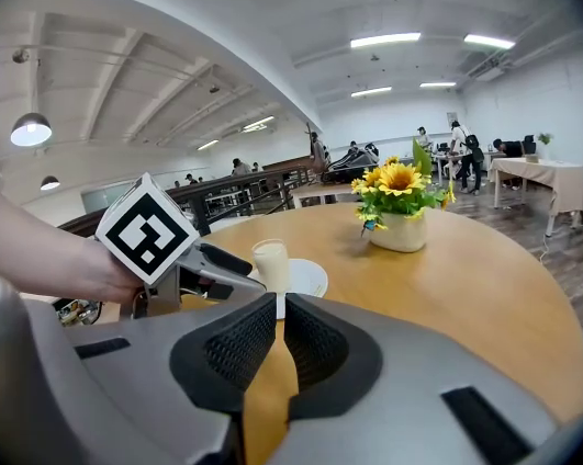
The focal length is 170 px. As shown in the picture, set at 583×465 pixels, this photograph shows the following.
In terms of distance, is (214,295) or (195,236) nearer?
(195,236)

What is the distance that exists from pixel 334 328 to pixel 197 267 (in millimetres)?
139

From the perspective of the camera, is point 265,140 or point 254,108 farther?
point 265,140

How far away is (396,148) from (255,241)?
6677mm

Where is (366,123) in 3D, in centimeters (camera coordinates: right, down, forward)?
(271.3, -380.2, 491.9)

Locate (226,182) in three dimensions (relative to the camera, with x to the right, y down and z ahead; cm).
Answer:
(-44.8, -34.3, 106.3)

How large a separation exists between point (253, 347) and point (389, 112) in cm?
709.1

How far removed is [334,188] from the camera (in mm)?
1363

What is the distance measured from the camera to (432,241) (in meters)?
0.306

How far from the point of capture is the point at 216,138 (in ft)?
18.013

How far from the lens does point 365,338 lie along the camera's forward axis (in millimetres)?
57

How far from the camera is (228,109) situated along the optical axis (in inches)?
161.35

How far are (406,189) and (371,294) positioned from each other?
0.182 m

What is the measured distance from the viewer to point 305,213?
731 mm

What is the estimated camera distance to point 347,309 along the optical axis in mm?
81

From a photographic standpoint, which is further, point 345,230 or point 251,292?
point 345,230

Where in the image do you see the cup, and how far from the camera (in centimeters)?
(270, 262), 24.2 centimeters

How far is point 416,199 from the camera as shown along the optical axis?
0.808 ft
